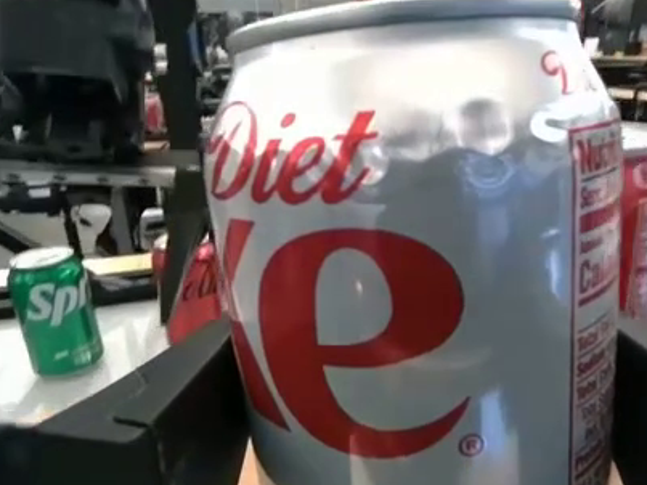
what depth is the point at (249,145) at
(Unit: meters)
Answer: 0.070 m
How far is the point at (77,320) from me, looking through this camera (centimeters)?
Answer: 53.5 cm
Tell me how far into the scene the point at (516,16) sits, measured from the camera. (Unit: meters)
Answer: 0.065 m
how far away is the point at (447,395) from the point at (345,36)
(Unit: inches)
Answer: 1.9 in
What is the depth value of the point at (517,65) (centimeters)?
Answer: 6.3 cm
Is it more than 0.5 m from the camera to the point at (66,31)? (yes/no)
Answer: no
